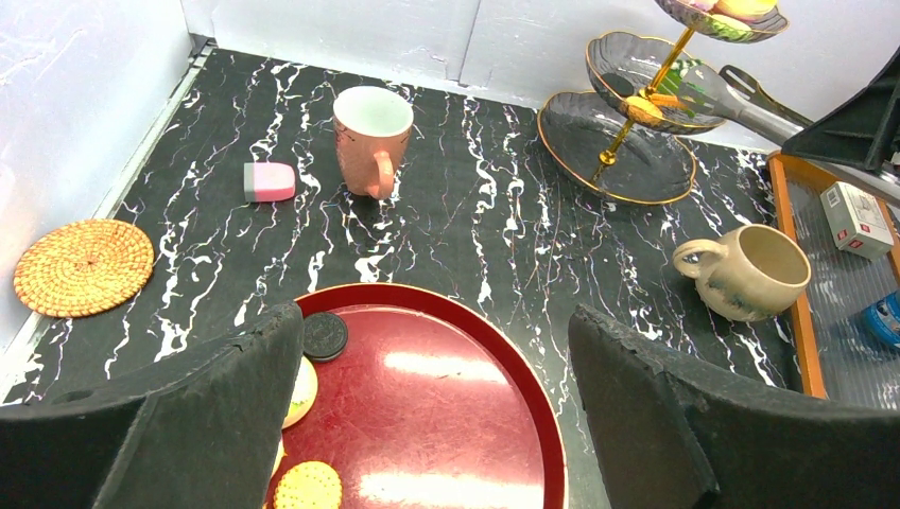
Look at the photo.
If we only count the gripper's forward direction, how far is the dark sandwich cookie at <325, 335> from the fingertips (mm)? 126 mm
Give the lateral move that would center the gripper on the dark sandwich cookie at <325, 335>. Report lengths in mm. left by 101 mm
